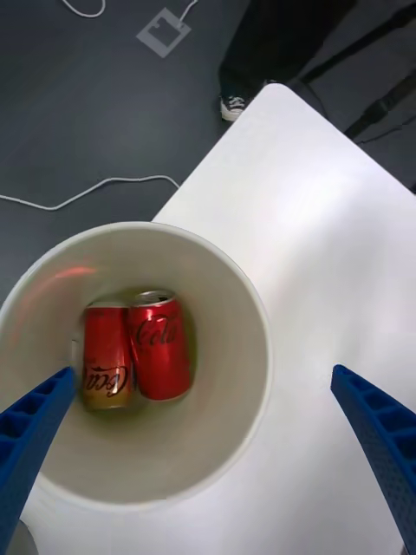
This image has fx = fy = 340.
Query: What is the longest measurement of the red can at (159, 345)? Round it.
Result: roughly 12cm
Query: Edge to edge, how wide is the red can at (159, 345)? Round it.
Result: roughly 6cm
Query: How far does the camera sit from the red can at (159, 345)? Round it.
Result: roughly 37cm
